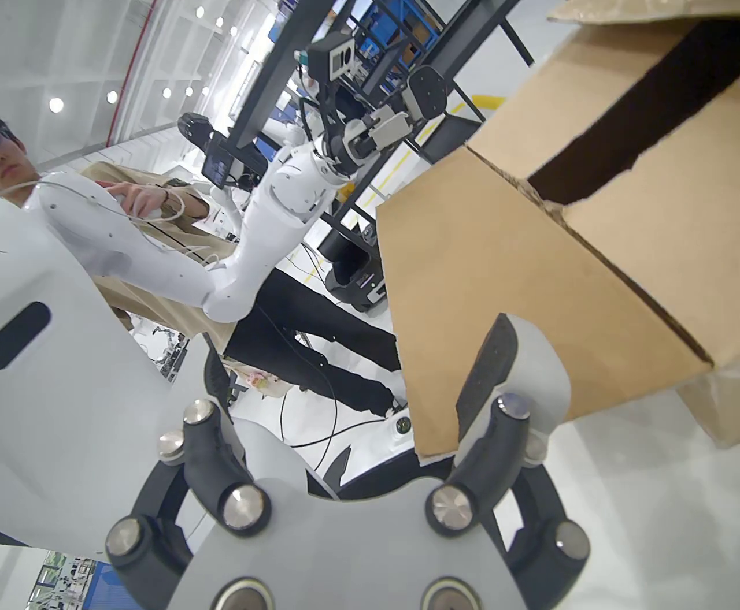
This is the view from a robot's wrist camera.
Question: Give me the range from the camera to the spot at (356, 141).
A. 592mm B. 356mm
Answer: B

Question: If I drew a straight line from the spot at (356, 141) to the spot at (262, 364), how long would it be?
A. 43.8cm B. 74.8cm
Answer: B

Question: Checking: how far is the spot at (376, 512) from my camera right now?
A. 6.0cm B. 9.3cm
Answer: A

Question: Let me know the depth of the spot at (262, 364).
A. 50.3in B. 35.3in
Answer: B

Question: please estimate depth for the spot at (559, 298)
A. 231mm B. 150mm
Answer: B

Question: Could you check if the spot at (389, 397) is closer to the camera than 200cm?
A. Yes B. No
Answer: A

